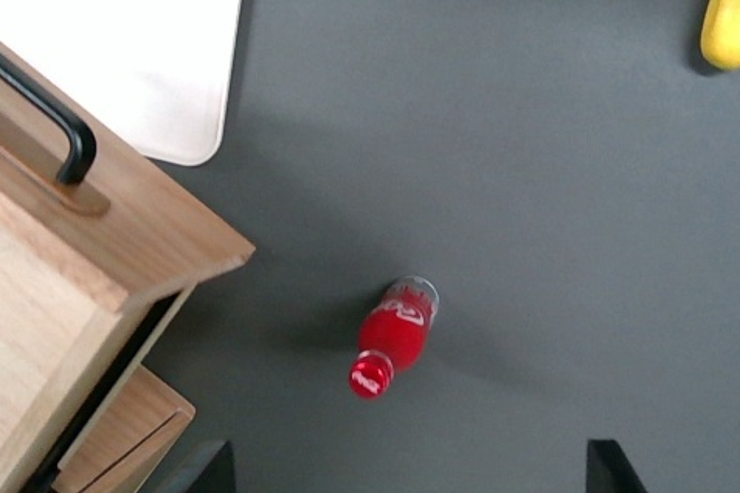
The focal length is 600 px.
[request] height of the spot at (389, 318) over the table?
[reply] 12.1 cm
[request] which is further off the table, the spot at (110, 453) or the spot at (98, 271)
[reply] the spot at (98, 271)
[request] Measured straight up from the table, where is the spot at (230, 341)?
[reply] 0.0 cm
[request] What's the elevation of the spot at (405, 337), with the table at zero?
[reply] 13.1 cm
